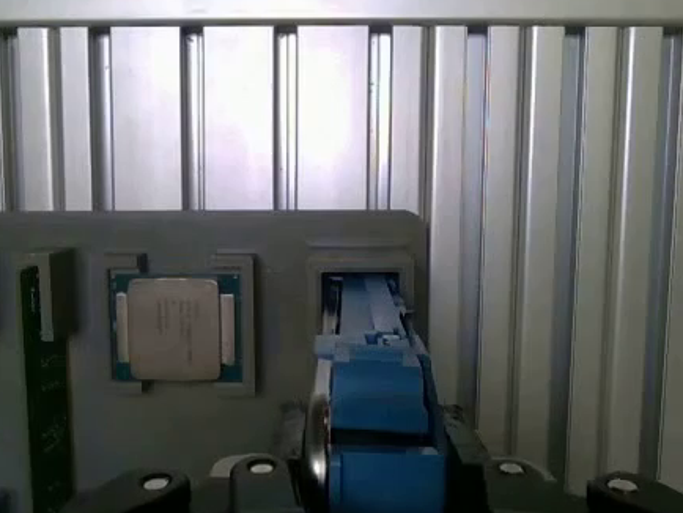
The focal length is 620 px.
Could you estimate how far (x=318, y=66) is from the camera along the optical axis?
255mm

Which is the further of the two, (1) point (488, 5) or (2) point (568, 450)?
(2) point (568, 450)

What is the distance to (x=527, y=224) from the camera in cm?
26.4

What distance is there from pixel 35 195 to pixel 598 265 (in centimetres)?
24.2

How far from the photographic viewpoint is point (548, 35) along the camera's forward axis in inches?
9.99

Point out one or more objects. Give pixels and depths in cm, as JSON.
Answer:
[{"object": "green memory stick", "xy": [43, 402], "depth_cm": 24.9}, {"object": "disk", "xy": [173, 328], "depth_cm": 24.8}]

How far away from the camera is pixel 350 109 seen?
25.7cm

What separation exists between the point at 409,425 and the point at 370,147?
0.161 meters

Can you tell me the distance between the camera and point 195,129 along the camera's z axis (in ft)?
0.851

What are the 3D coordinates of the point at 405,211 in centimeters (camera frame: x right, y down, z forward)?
(2.6, -1.9, 25.9)

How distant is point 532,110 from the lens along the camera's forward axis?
0.258 meters

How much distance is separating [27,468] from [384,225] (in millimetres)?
172

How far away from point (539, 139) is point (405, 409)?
0.174m

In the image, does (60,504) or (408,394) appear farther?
(60,504)

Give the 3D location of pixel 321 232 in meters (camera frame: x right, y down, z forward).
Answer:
(-0.008, -0.010, 0.256)

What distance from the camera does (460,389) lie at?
0.273m

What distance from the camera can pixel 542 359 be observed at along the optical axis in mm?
271

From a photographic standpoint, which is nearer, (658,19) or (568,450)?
(658,19)
